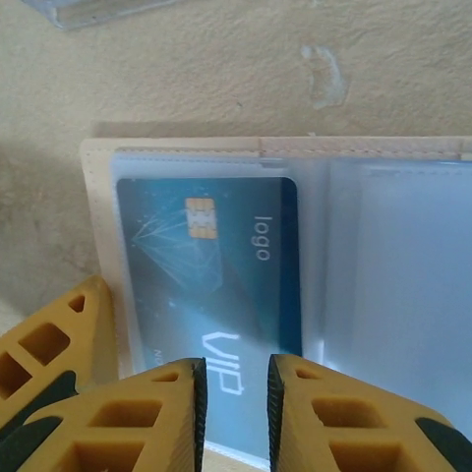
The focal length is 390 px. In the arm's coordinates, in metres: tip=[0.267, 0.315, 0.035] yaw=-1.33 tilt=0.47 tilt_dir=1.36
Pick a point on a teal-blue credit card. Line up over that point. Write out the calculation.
Teal-blue credit card: pixel (209, 266)
Spot straight below the gripper: (261, 342)
Offset right in the picture ≈ -0.016 m
Offset up in the picture ≈ 0.020 m
Picture right, in the arm's axes = (cos(yaw), sin(yaw)) = (cos(-1.33), sin(-1.33)) = (0.238, -0.971)
Picture up, in the arm's axes = (-sin(yaw), cos(yaw)) = (0.971, 0.238)
Move = offset right × picture right + offset up × picture up = -0.016 × (0.238, -0.971) + 0.020 × (0.971, 0.238) = (0.016, 0.020) m
Goal = tip + move = (0.267, 0.315) + (0.016, 0.020) = (0.283, 0.335) m
Length of the move = √(0.016² + 0.020²) = 0.026 m
Lined up before moving (within 0.02 m)? 0.026 ≥ 0.02, so no
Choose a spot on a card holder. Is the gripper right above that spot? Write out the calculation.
Card holder: pixel (435, 296)
Spot straight below the gripper: (261, 342)
Offset right in the picture ≈ 0.041 m
Offset up in the picture ≈ 0.020 m
Picture right, in the arm's axes = (cos(yaw), sin(yaw)) = (cos(-1.33), sin(-1.33)) = (0.238, -0.971)
Picture up, in the arm's axes = (-sin(yaw), cos(yaw)) = (0.971, 0.238)
Move = offset right × picture right + offset up × picture up = 0.041 × (0.238, -0.971) + 0.020 × (0.971, 0.238) = (0.029, -0.035) m
Goal = tip + move = (0.267, 0.315) + (0.029, -0.035) = (0.296, 0.280) m
Length of the move = √(0.029² + (-0.035)²) = 0.045 m
Lined up (within 0.02 m)? 0.045 ≥ 0.02, so no
